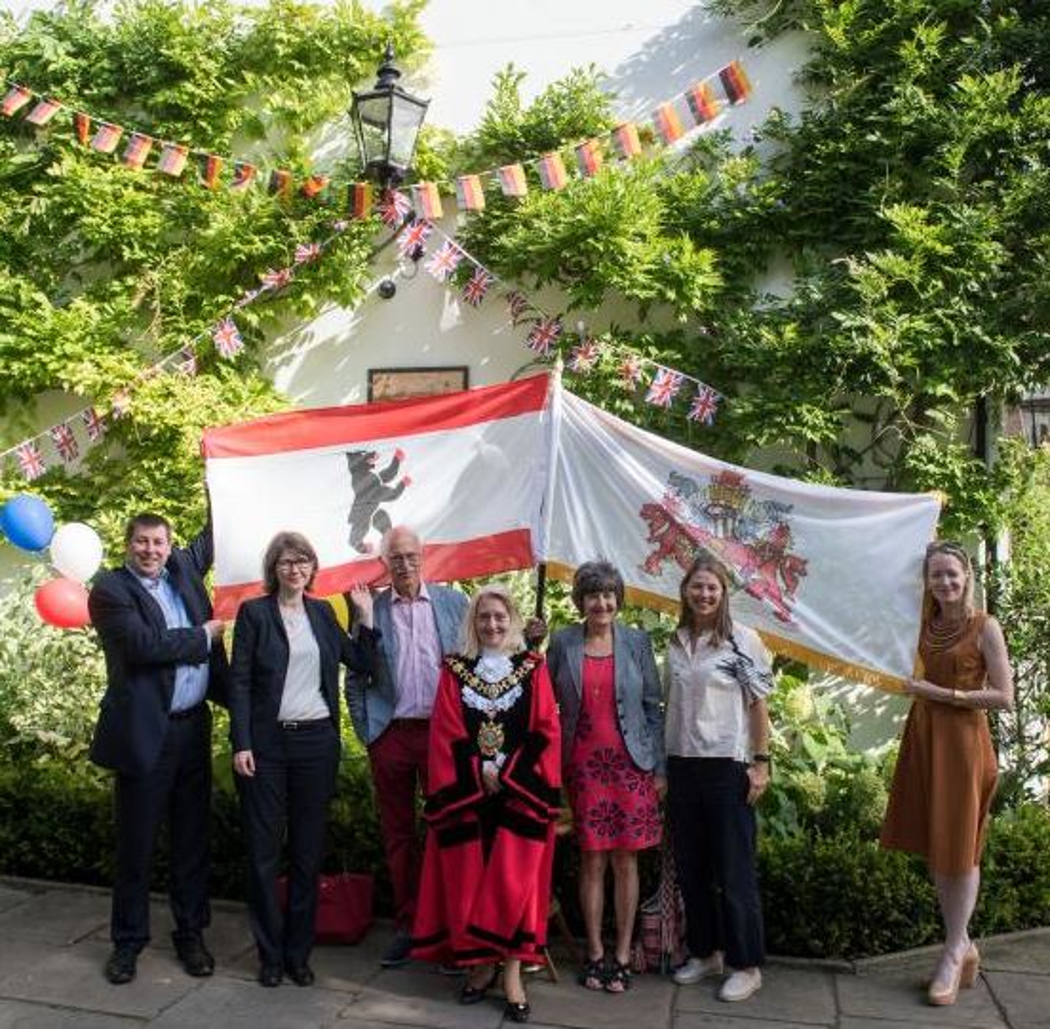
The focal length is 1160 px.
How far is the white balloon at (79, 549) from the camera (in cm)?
592.2
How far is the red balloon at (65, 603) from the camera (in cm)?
572.3
